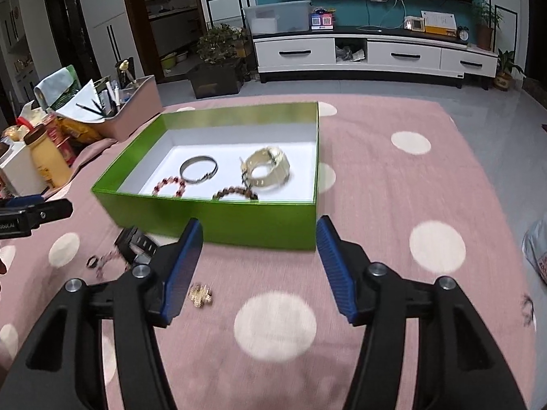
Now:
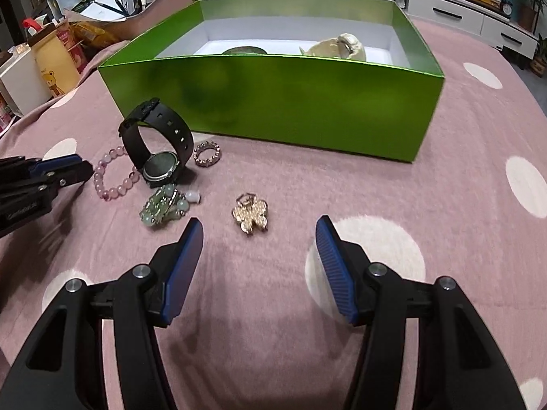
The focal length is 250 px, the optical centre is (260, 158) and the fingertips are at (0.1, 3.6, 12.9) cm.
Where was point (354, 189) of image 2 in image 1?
[268, 275]
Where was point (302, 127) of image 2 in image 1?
[231, 236]
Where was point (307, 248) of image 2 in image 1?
[235, 314]
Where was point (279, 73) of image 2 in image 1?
[218, 206]
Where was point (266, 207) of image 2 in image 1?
[210, 290]
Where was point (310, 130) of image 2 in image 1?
[237, 238]
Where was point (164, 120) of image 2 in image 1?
[142, 241]
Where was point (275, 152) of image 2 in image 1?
[217, 251]
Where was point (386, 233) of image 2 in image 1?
[288, 304]
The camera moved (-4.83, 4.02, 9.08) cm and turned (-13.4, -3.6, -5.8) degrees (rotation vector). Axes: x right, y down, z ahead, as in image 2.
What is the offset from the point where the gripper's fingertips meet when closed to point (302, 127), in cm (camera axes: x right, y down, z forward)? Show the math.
Match in image 1: (231, 236)
Lens distortion: small
Without the rotation = (231, 236) rotated by (13.4, 3.6, 5.8) degrees = (243, 173)
Disparity in x = 243 - 302 = -59 px
Pixels from centre = 243 - 260 = -17 px
Depth = (focal length · move right - pixels from centre · move ahead) / disparity = (250 · (-4.83) - (-17) · 9.08) / (-59) = (-1207.5 - (-154.36)) / (-59) = -1053.14 / (-59) = 17.8 cm
Right of the camera = (x - centre x) · depth / focal length = (302 - 260) · 17.8 / 250 = 3.0 cm
Down from the camera = (y - centre y) · depth / focal length = (127 - 158) · 17.8 / 250 = -2.2 cm
Offset = (right, down, depth) - fingertips = (3.0, -2.2, 17.8) - (0.1, 3.6, 12.9) = (2.9, -5.8, 4.9) cm
Between the fingers? no
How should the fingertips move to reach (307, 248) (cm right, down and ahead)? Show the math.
Match in image 1: (235, 314)
Lens distortion: too large to triangulate
Estimated depth ≈ 13.5 cm
Right of the camera ≈ 2.7 cm
Down from the camera ≈ 5.1 cm
Offset = (right, down, depth) - fingertips = (2.7, 5.1, 13.5) - (0.1, 3.6, 12.9) = (2.6, 1.5, 0.6) cm
Between the fingers? maybe
